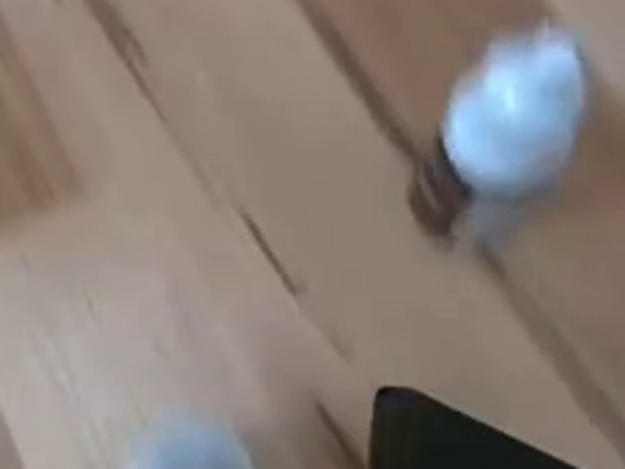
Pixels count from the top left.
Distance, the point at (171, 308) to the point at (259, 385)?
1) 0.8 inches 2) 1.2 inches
1
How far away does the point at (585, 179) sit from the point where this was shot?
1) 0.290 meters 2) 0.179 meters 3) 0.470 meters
2
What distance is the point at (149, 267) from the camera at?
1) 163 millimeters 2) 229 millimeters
1
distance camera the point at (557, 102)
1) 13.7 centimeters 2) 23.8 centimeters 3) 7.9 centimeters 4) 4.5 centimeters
1
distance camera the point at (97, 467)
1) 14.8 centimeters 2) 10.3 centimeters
1
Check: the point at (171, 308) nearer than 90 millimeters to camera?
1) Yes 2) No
2
